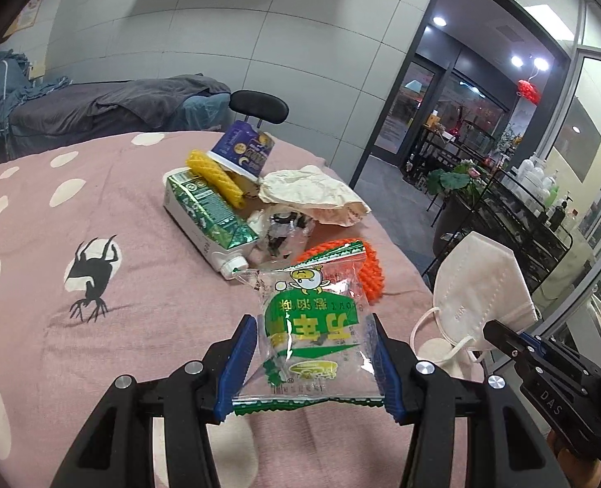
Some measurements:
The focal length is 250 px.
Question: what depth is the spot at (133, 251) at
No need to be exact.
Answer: It's about 21 centimetres away.

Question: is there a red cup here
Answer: No.

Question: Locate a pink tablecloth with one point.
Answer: (104, 234)

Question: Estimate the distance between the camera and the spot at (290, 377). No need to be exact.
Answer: Somewhere near 9 centimetres.

